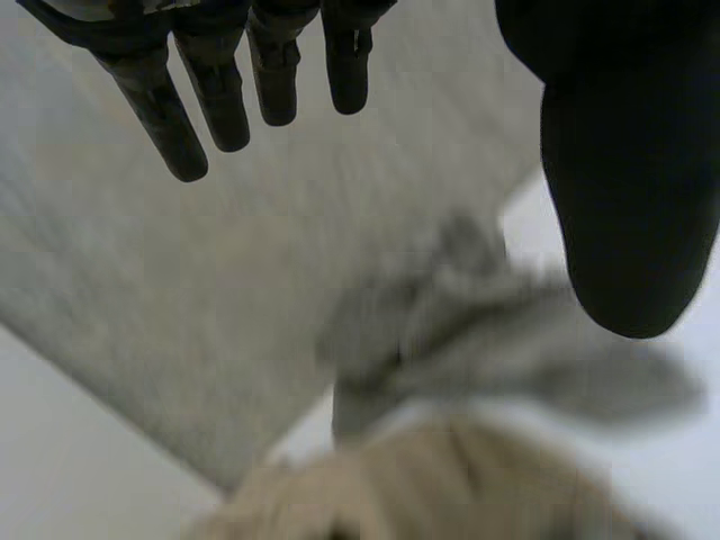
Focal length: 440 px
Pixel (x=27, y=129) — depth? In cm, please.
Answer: 47.4 centimetres
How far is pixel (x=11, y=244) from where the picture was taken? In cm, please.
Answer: 48.2 centimetres
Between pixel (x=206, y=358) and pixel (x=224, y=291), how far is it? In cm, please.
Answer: 8.6 centimetres
